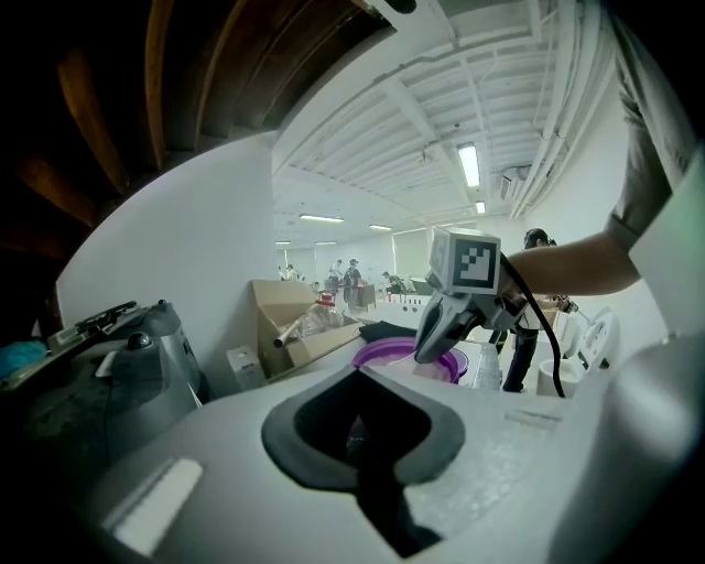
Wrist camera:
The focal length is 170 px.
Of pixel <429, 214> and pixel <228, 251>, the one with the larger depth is pixel <429, 214>.
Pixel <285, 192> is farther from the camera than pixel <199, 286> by 1765 millimeters.
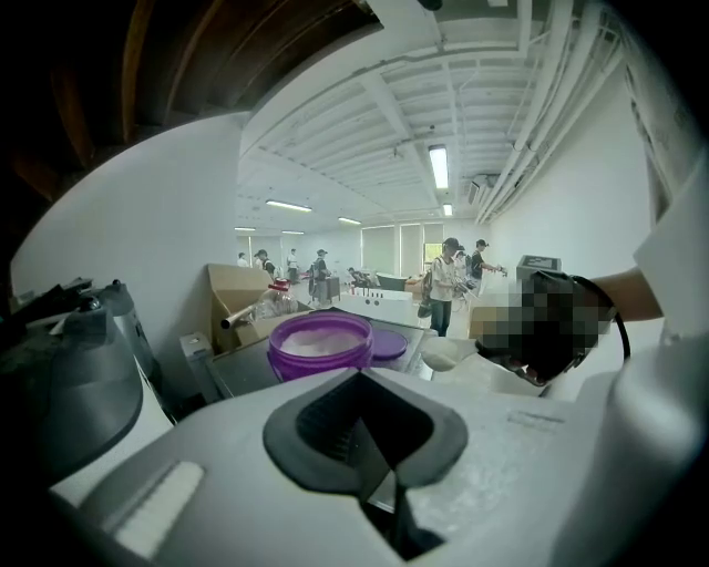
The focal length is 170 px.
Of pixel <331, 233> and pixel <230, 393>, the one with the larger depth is pixel <331, 233>.
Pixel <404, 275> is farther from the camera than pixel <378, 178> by 1894 millimeters.
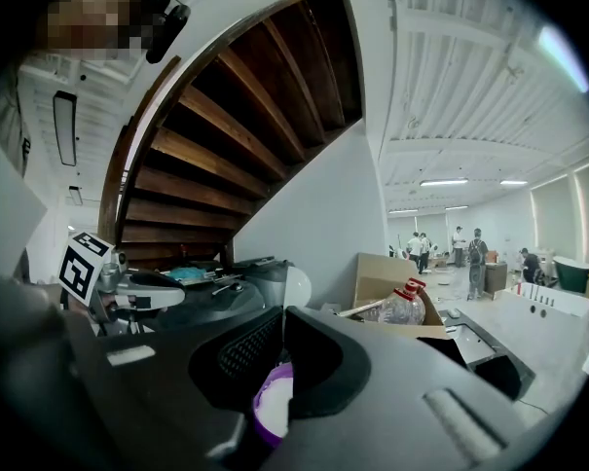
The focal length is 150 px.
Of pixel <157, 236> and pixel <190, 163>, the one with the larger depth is pixel <157, 236>.
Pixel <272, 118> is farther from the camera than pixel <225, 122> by 128 millimeters.
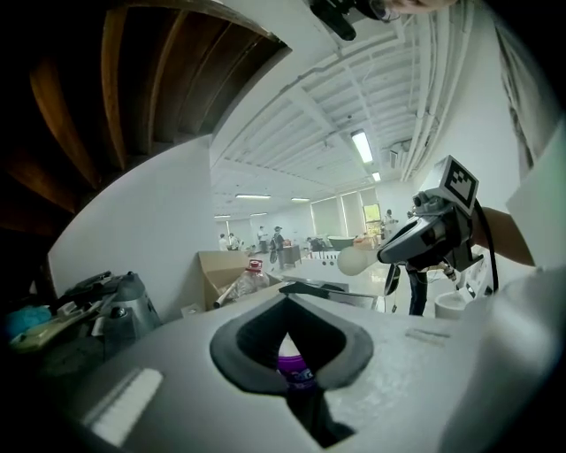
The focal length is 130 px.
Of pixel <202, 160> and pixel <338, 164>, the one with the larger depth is pixel <338, 164>.
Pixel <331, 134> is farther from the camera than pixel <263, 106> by 578 millimeters.
